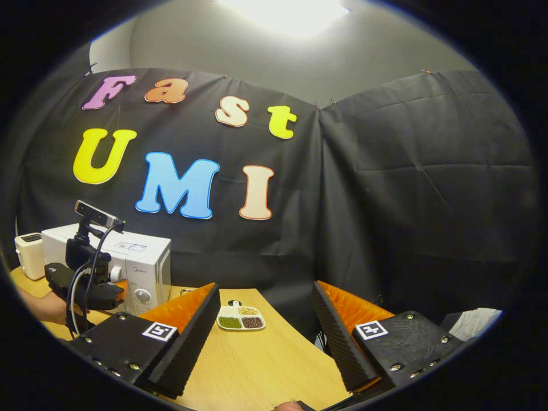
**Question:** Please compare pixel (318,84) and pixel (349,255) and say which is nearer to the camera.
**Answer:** Pixel (349,255).

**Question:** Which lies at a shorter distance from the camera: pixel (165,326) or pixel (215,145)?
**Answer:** Pixel (165,326).

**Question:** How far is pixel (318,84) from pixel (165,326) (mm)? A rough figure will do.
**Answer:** 2222 mm.

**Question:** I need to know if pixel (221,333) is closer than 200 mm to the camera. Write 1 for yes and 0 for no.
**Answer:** 0

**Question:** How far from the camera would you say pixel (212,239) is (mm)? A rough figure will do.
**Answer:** 788 mm.

